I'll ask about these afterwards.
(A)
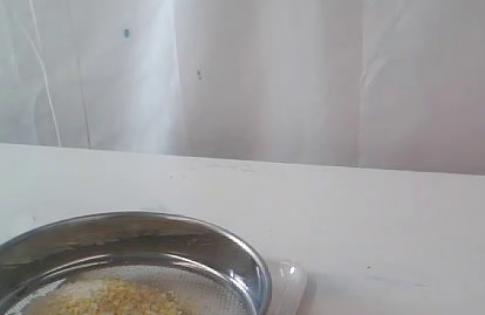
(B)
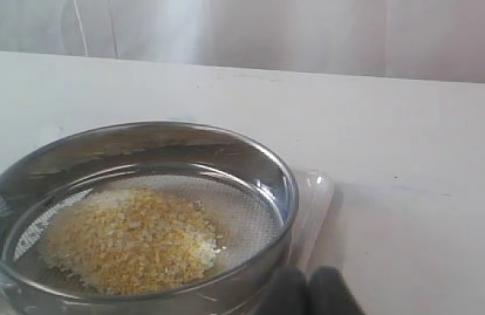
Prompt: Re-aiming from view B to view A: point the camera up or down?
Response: up

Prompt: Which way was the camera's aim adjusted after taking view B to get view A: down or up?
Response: up

